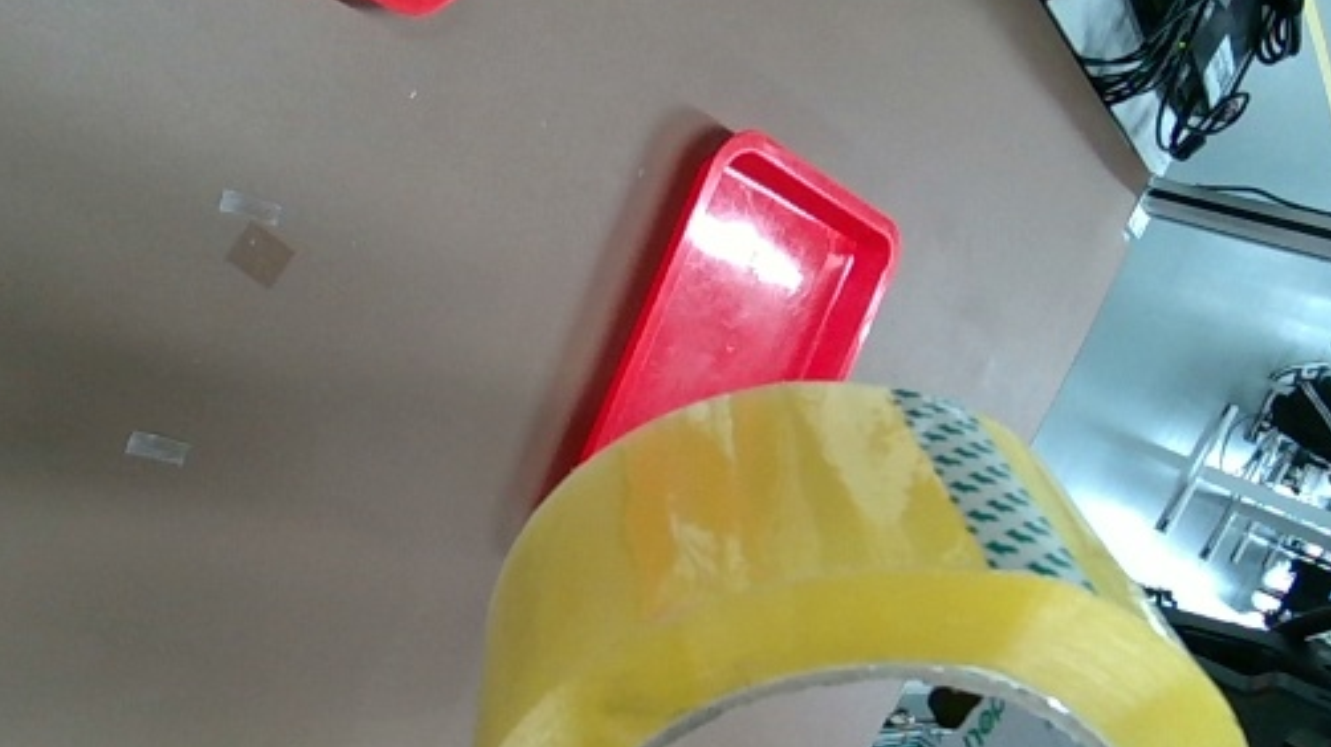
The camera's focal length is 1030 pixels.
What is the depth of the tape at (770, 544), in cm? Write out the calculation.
Real span ≈ 9.4 cm
Edges: (484, 707), (1229, 711)
Span in the image = √((1229 − 484)² + (711 − 707)²) = 745 px
Distance = focal length × real span ÷ span in the image = 1030 × 9.4 ÷ 745 = 13.0 cm
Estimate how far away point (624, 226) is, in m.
0.694
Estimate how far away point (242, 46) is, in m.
0.481
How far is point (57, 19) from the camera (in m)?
0.425
